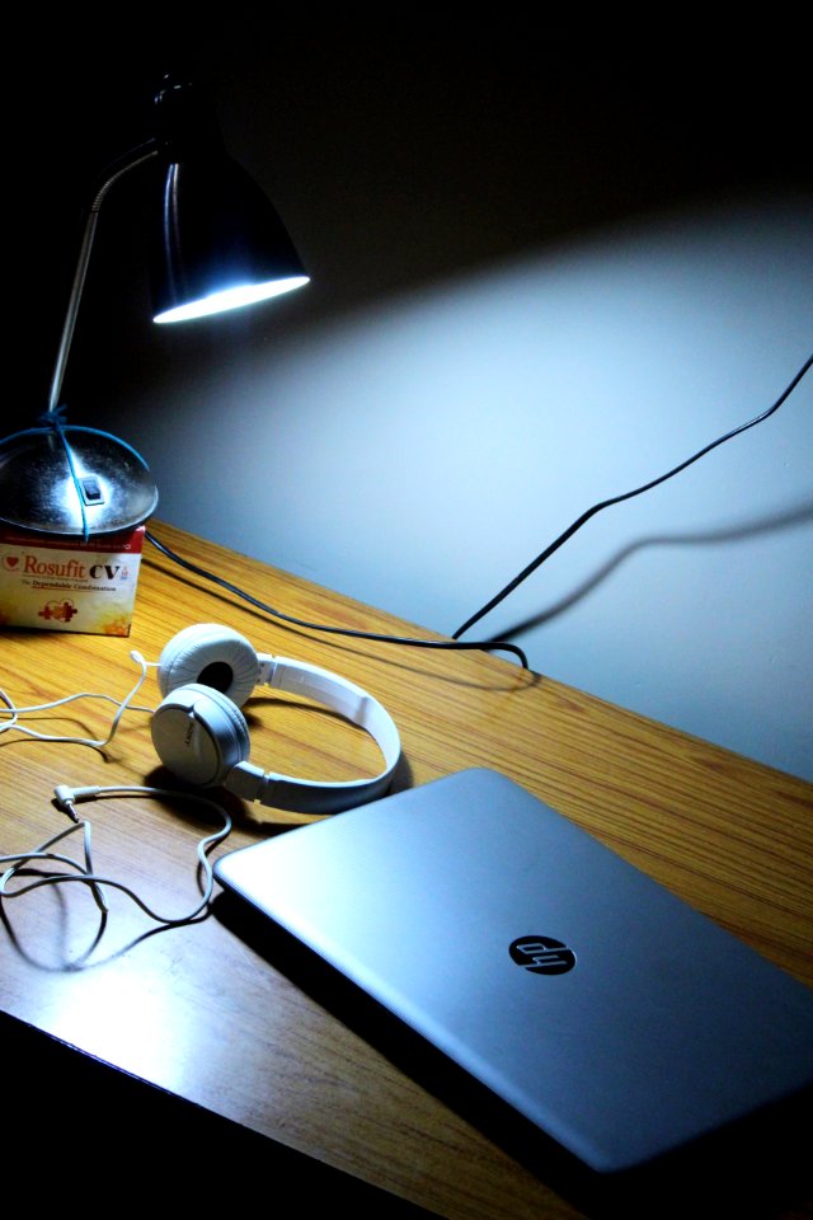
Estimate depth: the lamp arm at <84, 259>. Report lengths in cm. 128.3
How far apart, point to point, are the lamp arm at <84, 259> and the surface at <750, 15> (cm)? 53.8
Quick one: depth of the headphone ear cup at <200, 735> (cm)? 110.9
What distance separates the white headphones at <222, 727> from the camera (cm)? 110.5
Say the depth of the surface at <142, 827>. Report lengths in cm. 108.8
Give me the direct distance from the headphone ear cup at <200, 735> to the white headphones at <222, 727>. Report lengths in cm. 1.7
